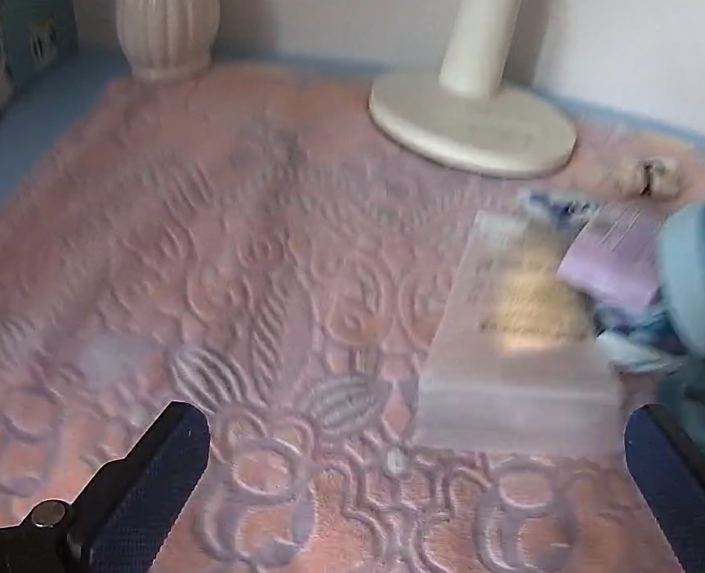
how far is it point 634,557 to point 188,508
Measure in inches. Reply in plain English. Around 6.5 in.
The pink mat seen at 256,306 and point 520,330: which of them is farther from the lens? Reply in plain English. The pink mat seen at 256,306 is farther.
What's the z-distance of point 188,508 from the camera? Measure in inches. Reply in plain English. Somewhere near 6.2 in.
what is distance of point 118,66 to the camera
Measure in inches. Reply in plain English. 15.4 in or so.
